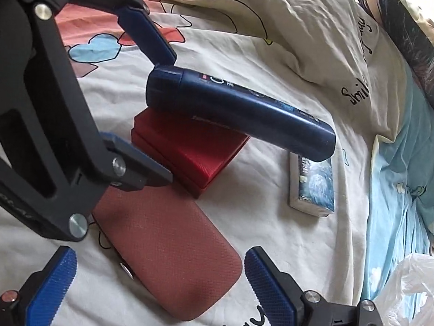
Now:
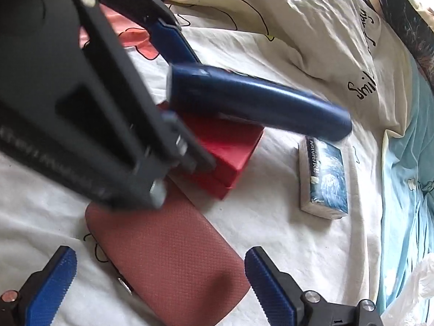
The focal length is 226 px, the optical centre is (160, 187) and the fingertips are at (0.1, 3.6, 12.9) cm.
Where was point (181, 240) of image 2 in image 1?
[177, 228]
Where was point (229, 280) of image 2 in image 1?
[221, 267]
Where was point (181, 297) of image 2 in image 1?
[177, 283]
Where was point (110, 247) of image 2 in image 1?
[113, 234]
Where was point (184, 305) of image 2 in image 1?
[181, 290]
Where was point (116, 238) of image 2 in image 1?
[119, 226]
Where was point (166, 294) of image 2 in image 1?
[164, 279]
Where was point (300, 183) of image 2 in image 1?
[289, 180]
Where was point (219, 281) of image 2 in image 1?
[212, 268]
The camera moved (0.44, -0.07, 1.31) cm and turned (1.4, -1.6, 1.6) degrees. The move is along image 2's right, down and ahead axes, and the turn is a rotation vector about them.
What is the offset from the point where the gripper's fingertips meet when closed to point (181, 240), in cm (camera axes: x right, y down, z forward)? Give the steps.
In image 1: (177, 228)
Lens distortion: small
Without the rotation = (177, 228) rotated by (-1.4, 1.6, -1.6) degrees = (185, 233)
Parallax in y = 233 - 240 = -7 px, too small to triangulate
Depth: about 12.9 cm
Right of the camera = (x - centre x) * depth / focal length = (181 - 160) * 12.9 / 226 = 1.2 cm
Down from the camera = (y - centre y) * depth / focal length = (240 - 187) * 12.9 / 226 = 3.0 cm
From the fingertips = (right, down, depth) - fingertips = (1.2, 3.0, 12.9) - (0.1, 3.6, 12.9) = (1.1, -0.6, 0.0) cm
Is that point where the fingertips would close? yes
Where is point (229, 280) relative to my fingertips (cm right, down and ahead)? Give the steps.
In image 1: (221, 267)
Lens distortion: too large to triangulate
Depth: about 12.1 cm
Right of the camera: about 4.1 cm
Down from the camera: about 5.5 cm
From the fingertips = (right, down, depth) - fingertips = (4.1, 5.5, 12.1) - (0.1, 3.6, 12.9) = (4.0, 1.9, -0.8) cm
Is that point where the fingertips would close? maybe
